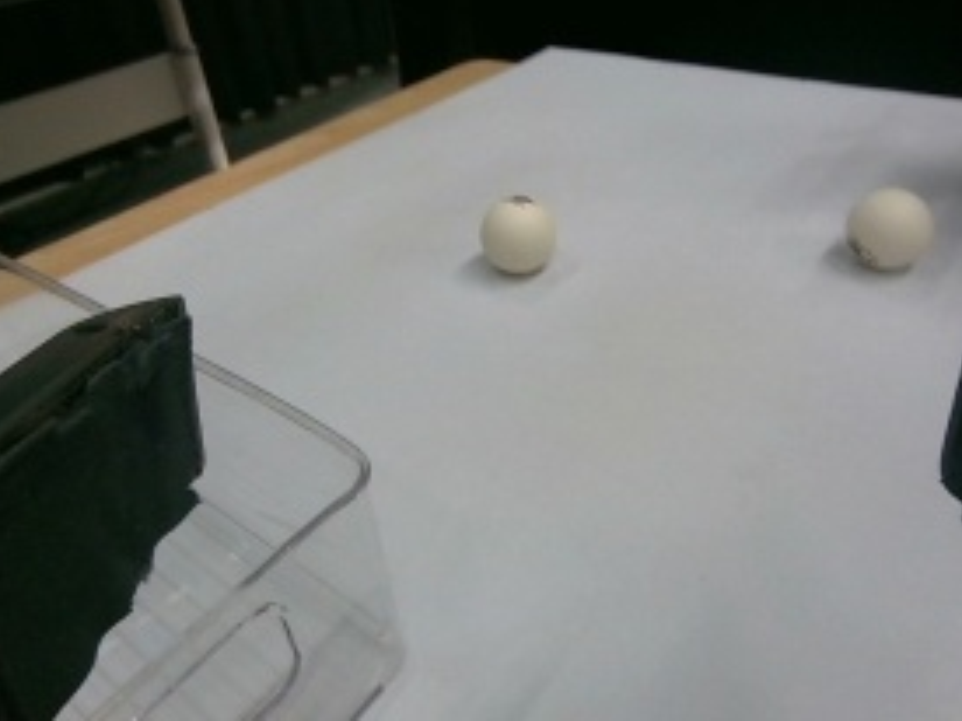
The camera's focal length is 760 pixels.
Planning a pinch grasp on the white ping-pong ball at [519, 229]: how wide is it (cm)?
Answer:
The white ping-pong ball at [519, 229]: about 3.8 cm.
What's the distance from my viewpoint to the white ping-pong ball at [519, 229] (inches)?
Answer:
Around 15.3 in.
